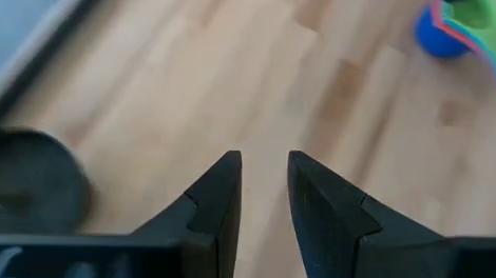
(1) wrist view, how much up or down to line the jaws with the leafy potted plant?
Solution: down: 11.5 centimetres
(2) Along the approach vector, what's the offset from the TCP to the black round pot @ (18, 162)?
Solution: 17.7 centimetres
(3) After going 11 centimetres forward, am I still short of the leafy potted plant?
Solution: yes
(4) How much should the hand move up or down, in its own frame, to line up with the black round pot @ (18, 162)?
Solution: down: 9.7 centimetres
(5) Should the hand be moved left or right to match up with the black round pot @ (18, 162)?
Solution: left
